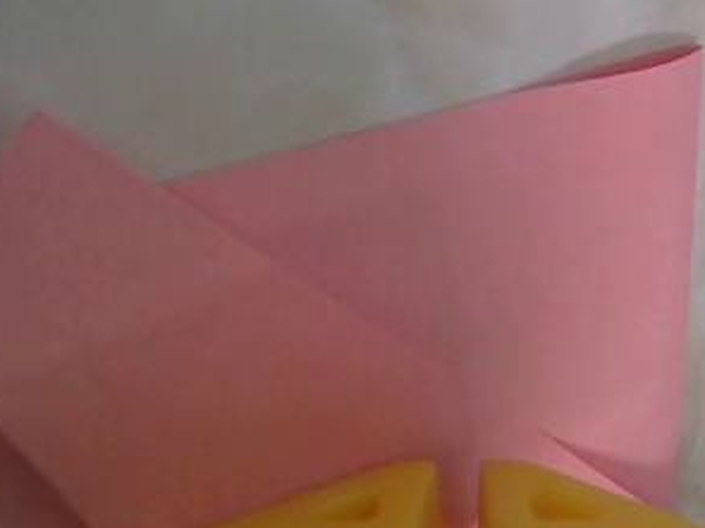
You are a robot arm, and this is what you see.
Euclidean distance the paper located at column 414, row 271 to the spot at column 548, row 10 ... 3 centimeters
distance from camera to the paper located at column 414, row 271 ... 8 centimeters
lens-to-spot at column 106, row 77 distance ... 6 centimeters
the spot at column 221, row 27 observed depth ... 7 centimeters
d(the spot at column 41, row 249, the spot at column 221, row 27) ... 2 centimeters
